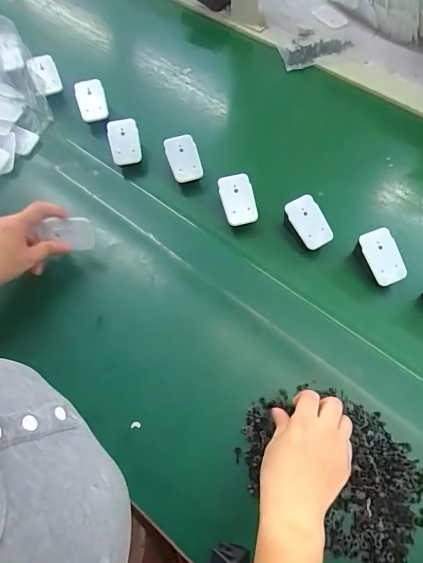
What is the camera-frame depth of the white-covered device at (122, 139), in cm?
54.3
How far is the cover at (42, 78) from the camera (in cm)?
59.4
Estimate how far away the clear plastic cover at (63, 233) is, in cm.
45.6
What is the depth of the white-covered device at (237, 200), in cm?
51.1
